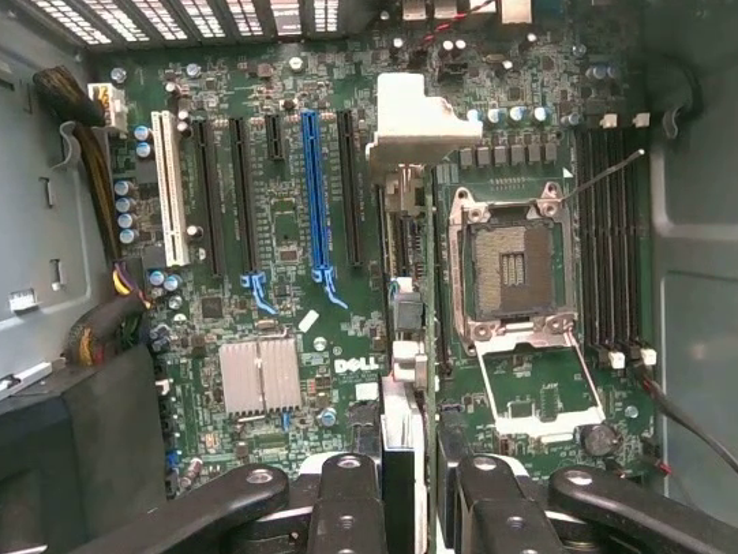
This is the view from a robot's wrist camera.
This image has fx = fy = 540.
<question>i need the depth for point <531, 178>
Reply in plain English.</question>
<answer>Point <531, 178> appears at a camera distance of 32.5cm.</answer>
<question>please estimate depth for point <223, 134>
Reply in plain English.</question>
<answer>The distance from the camera to point <223, 134> is 30.9cm.</answer>
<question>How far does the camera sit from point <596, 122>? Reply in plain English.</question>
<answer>From the lens, point <596, 122> is about 31.0cm away.</answer>
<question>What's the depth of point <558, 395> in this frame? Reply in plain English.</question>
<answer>The distance between the camera and point <558, 395> comes out to 34.0cm.</answer>
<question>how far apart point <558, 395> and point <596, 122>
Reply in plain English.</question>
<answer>The estimated distance from point <596, 122> to point <558, 395> is 16.9cm.</answer>
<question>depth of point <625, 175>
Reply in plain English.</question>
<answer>Measured from the camera, point <625, 175> is 32.9cm away.</answer>
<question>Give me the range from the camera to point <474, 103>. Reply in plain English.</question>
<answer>By my estimate, point <474, 103> is 31.8cm from the camera.</answer>
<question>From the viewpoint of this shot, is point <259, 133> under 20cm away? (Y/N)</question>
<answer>N.</answer>
